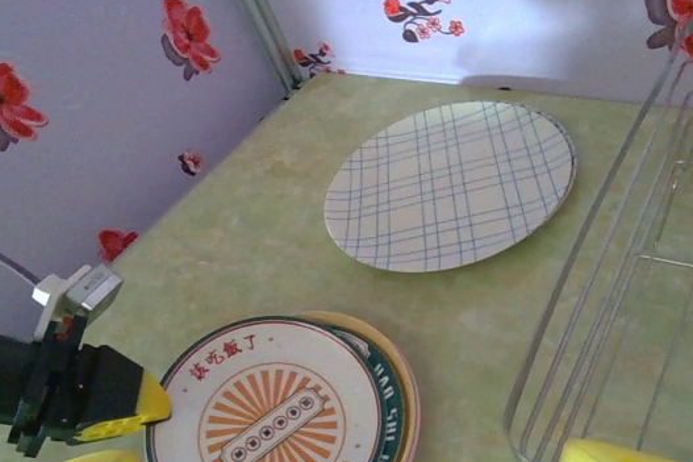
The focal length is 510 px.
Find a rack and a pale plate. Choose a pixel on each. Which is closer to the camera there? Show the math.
Rack: at (642, 359), depth ~ 36.5 cm
Pale plate: at (458, 182), depth ~ 52.8 cm
Compare the depths: 36.5 < 52.8
Closer to the camera: rack
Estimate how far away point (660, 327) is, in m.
0.38
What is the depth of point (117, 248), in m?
0.78
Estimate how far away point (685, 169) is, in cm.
45.3
